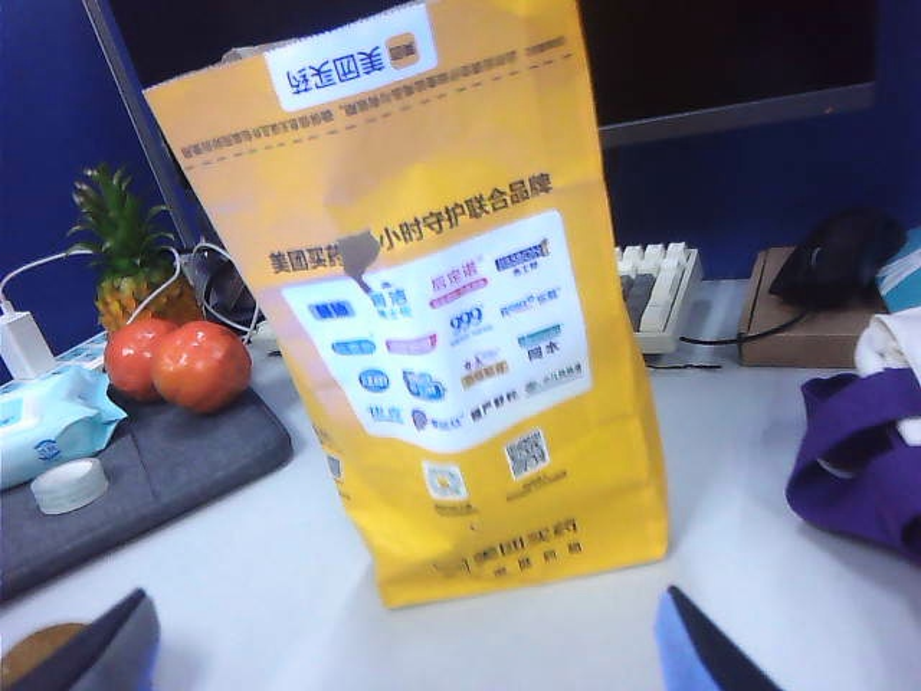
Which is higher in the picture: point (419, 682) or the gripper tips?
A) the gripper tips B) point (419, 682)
A) the gripper tips
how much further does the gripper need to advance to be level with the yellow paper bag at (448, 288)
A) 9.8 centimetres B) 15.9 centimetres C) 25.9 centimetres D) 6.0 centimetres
B) 15.9 centimetres
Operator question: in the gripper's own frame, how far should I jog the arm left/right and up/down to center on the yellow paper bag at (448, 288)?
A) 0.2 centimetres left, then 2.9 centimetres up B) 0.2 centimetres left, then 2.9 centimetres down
B) 0.2 centimetres left, then 2.9 centimetres down
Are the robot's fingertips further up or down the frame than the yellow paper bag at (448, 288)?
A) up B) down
B) down
